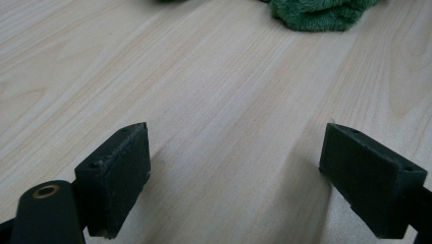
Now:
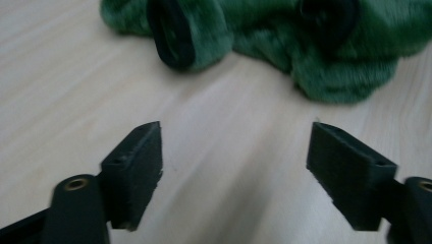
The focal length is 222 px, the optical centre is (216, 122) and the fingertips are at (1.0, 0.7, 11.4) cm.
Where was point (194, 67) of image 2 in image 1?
out of view
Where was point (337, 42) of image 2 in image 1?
out of view
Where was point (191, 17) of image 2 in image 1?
out of view
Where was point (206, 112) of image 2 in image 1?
[182, 35]
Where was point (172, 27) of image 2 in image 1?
out of view
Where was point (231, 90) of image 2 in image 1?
[210, 17]
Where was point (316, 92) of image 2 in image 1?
[295, 18]
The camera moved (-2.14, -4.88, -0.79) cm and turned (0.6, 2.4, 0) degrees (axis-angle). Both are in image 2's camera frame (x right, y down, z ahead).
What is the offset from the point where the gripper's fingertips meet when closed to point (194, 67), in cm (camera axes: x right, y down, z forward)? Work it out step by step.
Same point in image 1: out of view, so can't triangulate
Estimated depth ≈ 15.9 cm
Right of the camera = (x - centre x) · depth / focal length = (194 - 216) · 15.9 / 222 = -1.6 cm
Down from the camera = (y - centre y) · depth / focal length = (67 - 122) · 15.9 / 222 = -3.9 cm
Offset = (right, down, depth) - fingertips = (-1.6, -3.9, 15.9) - (1.0, 0.7, 11.4) = (-2.6, -4.6, 4.5) cm
Is that point where the fingertips would close? no
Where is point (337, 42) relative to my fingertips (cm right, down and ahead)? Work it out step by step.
Same point in image 1: out of view, so can't triangulate
Estimated depth ≈ 13.1 cm
Right of the camera ≈ 7.3 cm
Down from the camera ≈ -4.8 cm
Offset = (right, down, depth) - fingertips = (7.3, -4.8, 13.1) - (1.0, 0.7, 11.4) = (6.3, -5.5, 1.7) cm
Is that point where the fingertips would close? no
